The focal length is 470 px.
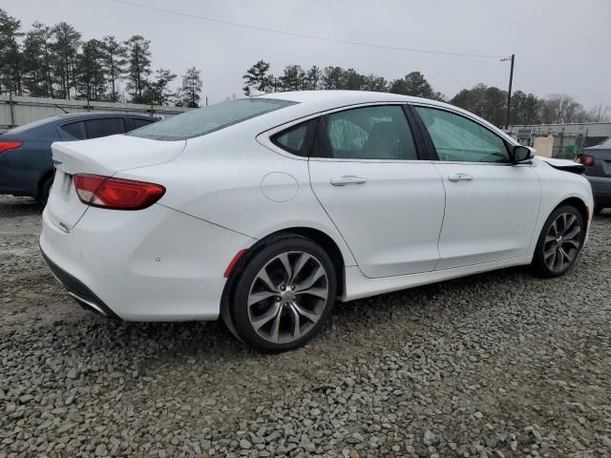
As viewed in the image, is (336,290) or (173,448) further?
(336,290)

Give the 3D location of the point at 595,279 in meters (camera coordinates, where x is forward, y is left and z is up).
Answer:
(4.33, -2.66, -0.46)

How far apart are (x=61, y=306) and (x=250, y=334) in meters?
1.57

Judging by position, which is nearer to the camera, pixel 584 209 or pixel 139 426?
pixel 139 426

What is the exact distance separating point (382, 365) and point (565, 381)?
3.26ft

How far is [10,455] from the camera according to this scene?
1.92 metres

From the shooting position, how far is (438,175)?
3283 mm

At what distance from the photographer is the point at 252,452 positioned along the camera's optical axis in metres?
1.99

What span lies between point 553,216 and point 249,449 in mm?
3411

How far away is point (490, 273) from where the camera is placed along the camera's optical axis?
4.42 meters

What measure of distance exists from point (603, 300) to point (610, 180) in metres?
4.22

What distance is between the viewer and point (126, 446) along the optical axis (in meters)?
2.00

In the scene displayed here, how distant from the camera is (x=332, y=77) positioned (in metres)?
57.5

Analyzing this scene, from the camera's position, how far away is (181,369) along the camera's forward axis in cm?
260

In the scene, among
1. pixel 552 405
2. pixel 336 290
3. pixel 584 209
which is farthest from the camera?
pixel 584 209

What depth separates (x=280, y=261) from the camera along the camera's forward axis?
2643 mm

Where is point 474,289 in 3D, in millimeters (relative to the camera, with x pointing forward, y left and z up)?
(3965, -1417, -510)

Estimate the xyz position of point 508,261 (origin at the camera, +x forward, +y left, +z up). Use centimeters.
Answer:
(387, -167, -27)

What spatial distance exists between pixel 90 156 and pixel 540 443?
8.37ft

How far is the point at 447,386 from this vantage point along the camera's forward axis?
8.21 feet

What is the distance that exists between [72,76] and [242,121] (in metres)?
51.8

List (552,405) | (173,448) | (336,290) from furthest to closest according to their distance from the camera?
(336,290)
(552,405)
(173,448)

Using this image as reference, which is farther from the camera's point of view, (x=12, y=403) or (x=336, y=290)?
(x=336, y=290)
